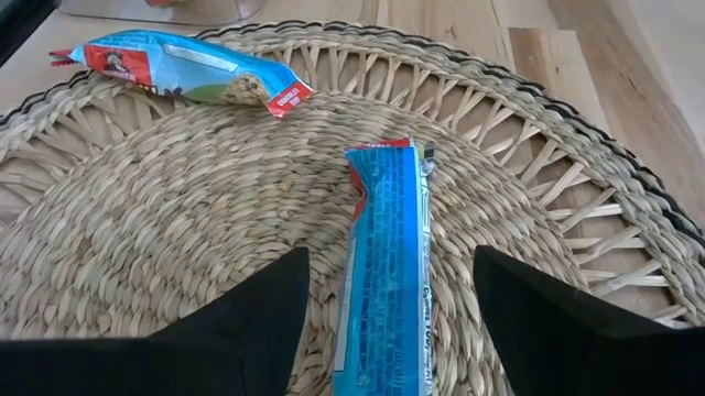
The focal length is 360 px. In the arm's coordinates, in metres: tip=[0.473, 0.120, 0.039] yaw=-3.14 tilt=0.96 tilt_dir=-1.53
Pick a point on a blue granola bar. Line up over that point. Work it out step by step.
Blue granola bar: pixel (382, 264)
Going straight down, the gripper lands at: (391, 272)
Error right in the image ~ -0.003 m
Error up in the image ~ 0.003 m
Image right, in the arm's axes = (cos(yaw), sin(yaw)) = (cos(-3.14), sin(-3.14)) = (-1.000, -0.002)
Image up, in the arm's axes = (-sin(yaw), cos(yaw)) = (0.002, -1.000)
Move = error right * image right + error up * image up = -0.003 * (-1.000, -0.002) + 0.003 * (0.002, -1.000) = (0.003, -0.003) m
New position = tip + move = (0.473, 0.120) + (0.003, -0.003) = (0.476, 0.117) m
Length of the move = sqrt(0.003**2 + (-0.003)**2) = 0.004 m
Already lined up (within 0.02 m)? 0.004 < 0.02, so yes
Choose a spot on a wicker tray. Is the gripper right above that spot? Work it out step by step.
Wicker tray: pixel (165, 220)
Going straight down, the gripper lands at: (391, 272)
Error right in the image ~ -0.099 m
Error up in the image ~ 0.034 m
Image right, in the arm's axes = (cos(yaw), sin(yaw)) = (cos(-3.14), sin(-3.14)) = (-1.000, -0.002)
Image up, in the arm's axes = (-sin(yaw), cos(yaw)) = (0.002, -1.000)
Move = error right * image right + error up * image up = -0.099 * (-1.000, -0.002) + 0.034 * (0.002, -1.000) = (0.099, -0.034) m
New position = tip + move = (0.473, 0.120) + (0.099, -0.034) = (0.572, 0.086) m
Length of the move = sqrt(0.099**2 + (-0.034)**2) = 0.105 m
Lined up (within 0.02 m)? 0.105 >= 0.02, so no
